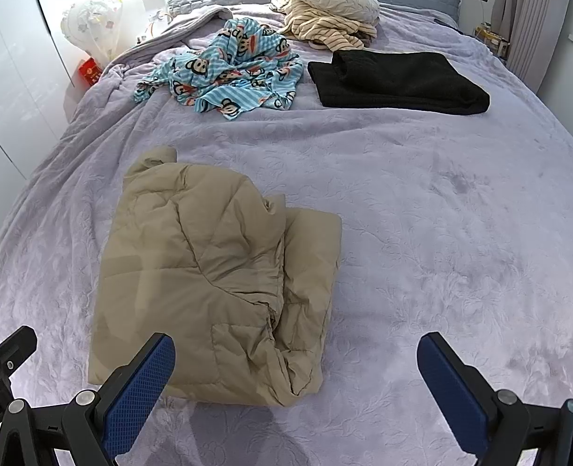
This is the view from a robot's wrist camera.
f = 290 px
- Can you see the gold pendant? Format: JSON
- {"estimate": false}
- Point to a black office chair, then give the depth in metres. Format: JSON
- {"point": null, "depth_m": null}
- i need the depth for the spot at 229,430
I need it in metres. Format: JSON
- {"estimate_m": 0.270}
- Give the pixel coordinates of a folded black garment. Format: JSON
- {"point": [397, 79]}
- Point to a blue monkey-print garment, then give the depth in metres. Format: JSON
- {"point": [228, 70], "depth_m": 0.689}
